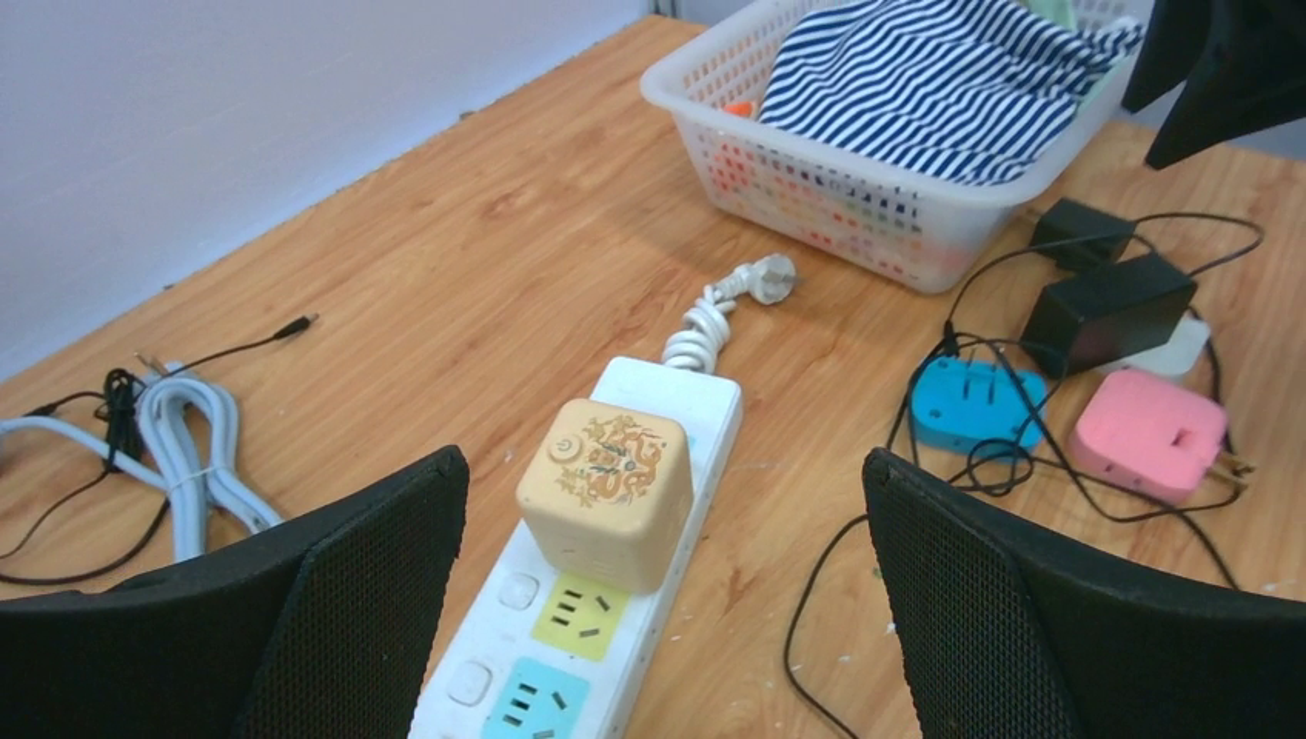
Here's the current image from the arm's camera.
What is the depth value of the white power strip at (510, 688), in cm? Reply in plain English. The camera sees the white power strip at (510, 688) at a depth of 26.5 cm.
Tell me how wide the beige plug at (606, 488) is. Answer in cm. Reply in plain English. Width-wise, the beige plug at (606, 488) comes in at 6.9 cm.
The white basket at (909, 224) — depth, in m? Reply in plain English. The depth of the white basket at (909, 224) is 0.378 m.
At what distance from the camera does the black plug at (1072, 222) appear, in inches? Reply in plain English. In camera coordinates, the black plug at (1072, 222) has a depth of 16.6 in.
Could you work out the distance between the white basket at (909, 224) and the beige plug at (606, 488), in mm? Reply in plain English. The vector from the white basket at (909, 224) to the beige plug at (606, 488) has a length of 241 mm.
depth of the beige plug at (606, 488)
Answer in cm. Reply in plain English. The camera is separated from the beige plug at (606, 488) by 25.4 cm.
